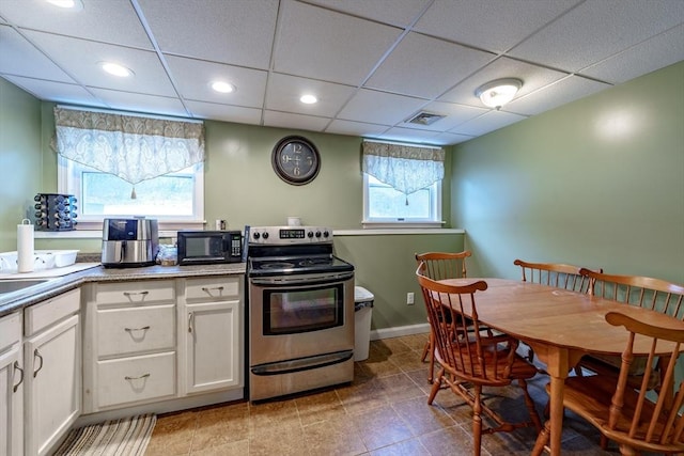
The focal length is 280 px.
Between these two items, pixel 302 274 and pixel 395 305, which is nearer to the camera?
pixel 302 274

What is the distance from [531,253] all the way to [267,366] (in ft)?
8.17

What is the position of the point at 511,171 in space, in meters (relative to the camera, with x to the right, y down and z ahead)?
(1.67, -0.56, 2.80)

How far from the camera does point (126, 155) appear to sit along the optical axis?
7.91 feet

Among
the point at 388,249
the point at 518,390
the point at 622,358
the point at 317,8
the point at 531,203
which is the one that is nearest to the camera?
the point at 622,358

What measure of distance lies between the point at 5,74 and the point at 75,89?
327 mm

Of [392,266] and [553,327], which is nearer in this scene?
[553,327]

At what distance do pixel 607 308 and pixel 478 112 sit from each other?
1739 millimetres

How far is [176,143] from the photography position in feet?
8.36

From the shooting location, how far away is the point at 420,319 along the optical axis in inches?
130

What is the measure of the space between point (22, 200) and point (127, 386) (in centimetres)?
156

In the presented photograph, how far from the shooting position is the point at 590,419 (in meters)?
1.21

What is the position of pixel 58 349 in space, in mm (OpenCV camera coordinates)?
(-1508, 647, 1505)

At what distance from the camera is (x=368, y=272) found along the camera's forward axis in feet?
10.2

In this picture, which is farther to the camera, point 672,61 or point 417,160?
point 417,160

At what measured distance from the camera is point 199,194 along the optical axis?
265 centimetres

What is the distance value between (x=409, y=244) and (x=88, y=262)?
2.95m

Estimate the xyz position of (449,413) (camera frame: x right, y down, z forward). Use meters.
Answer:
(0.72, 1.25, 1.90)

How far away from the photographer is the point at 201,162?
2635mm

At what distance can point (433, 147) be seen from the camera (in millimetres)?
3459

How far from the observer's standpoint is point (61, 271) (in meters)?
1.80

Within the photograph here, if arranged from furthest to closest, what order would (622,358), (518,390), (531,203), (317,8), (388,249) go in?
(388,249) > (531,203) > (518,390) > (317,8) > (622,358)

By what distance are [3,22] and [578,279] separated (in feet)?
12.8
